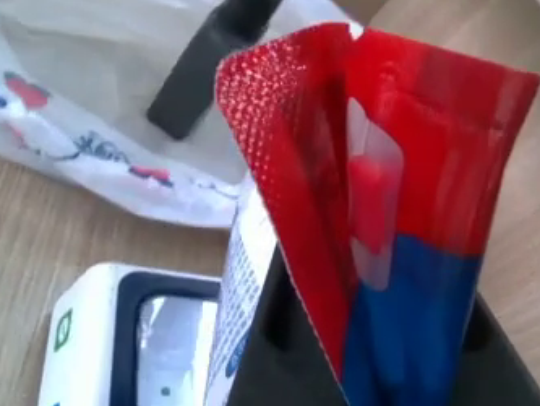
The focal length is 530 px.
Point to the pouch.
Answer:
(388, 254)

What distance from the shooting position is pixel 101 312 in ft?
0.776

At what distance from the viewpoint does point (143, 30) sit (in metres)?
0.430

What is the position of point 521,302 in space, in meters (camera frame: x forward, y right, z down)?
(0.418, 0.207, 0.082)

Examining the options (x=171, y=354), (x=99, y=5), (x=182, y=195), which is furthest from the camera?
(x=99, y=5)

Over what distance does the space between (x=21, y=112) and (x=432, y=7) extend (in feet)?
1.852

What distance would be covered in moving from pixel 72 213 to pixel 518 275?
0.349m

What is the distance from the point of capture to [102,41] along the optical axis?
0.422 metres

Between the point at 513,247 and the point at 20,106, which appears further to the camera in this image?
the point at 513,247

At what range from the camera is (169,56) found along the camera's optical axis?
0.451m

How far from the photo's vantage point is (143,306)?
0.247 meters

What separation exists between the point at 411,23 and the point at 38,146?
56.4 centimetres

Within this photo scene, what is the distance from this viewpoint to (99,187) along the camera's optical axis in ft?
0.981

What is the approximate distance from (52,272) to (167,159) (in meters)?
0.130

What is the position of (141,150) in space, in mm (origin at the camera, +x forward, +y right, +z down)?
(385, -91, -38)

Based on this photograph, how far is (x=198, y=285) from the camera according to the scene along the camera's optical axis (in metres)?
0.269

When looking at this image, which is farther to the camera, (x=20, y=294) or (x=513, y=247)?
(x=513, y=247)

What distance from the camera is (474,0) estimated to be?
0.605 m
